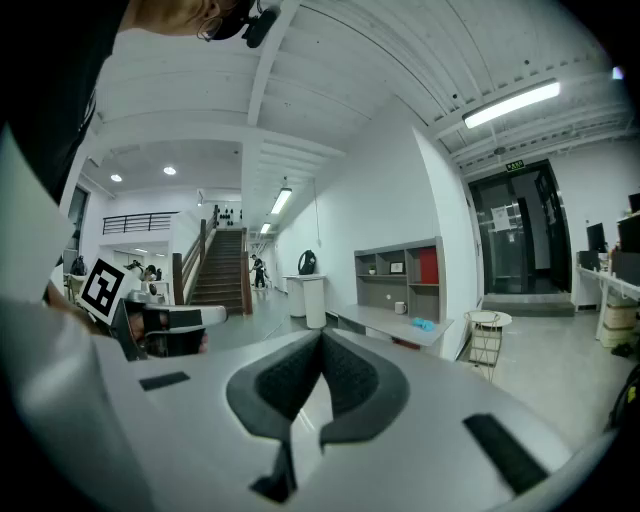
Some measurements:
[request] Which is at less depth: point 242,333 or point 236,251?
[reply] point 242,333
[request] Which is at less depth: point 355,331 or point 436,337?
[reply] point 436,337
[request] Which is at less depth: point 250,333 or point 402,281?
[reply] point 402,281
[request] Range to point 223,195 (cm)? Digits only.
[reply] 631
[request] How much distance lies between point 223,195 and point 236,251, point to point (cm)? Digits only.
[reply] 370
[request] Judging from the image, how far is point 436,337 from point 250,333 (cm)? Digits only.
[reply] 224
